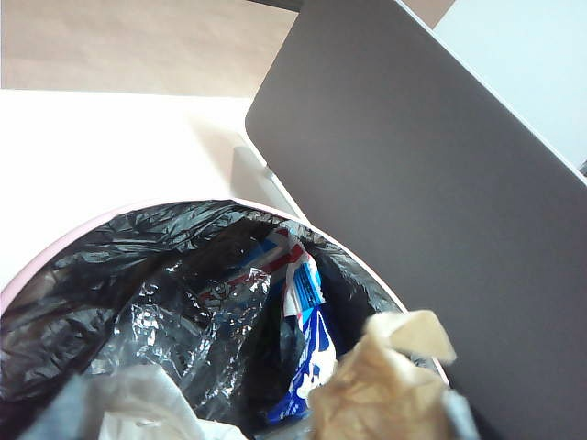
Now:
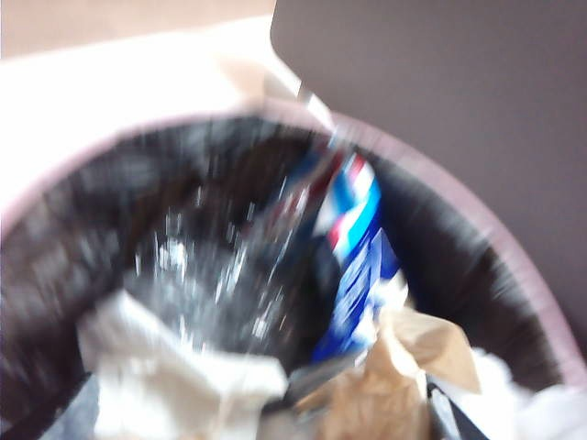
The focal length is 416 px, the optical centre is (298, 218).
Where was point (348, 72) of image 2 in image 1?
[310, 167]
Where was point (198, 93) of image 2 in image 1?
[169, 153]
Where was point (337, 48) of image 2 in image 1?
[305, 145]
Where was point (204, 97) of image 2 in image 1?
[174, 158]
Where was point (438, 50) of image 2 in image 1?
[388, 171]
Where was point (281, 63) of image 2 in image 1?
[251, 143]
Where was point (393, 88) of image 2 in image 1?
[347, 191]
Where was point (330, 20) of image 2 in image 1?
[303, 121]
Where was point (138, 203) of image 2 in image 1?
[121, 274]
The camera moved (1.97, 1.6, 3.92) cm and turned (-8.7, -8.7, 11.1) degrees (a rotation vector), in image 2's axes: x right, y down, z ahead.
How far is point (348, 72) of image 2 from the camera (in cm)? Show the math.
Same point in image 1: (310, 167)
Lens distortion: small
With the camera's turn undone = (310, 167) rotated by (8.7, 8.7, -11.1) degrees = (358, 92)
Shift in y = 92 - 72 = 20 px
Pixels from centre = 92 - 218 = -126 px
Depth = (focal length * move down - pixels from centre * move ahead) / shift = (416 * 1.6 - (-126) * 3.92) / 20 = (665.6 - (-493.92)) / 20 = 1159.52 / 20 = 58.0 cm
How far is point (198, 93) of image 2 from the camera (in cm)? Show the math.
Same point in image 1: (169, 153)
Lens distortion: small
With the camera's turn undone = (169, 153) rotated by (8.7, 8.7, -11.1) degrees = (216, 111)
Shift in x = 216 - 198 = 18 px
Pixels from centre = 216 - 298 = -82 px
Depth = (focal length * move right - pixels from centre * move ahead) / shift = (416 * 1.97 - (-82) * 3.92) / 18 = (819.52 - (-321.44)) / 18 = 1140.96 / 18 = 63.4 cm
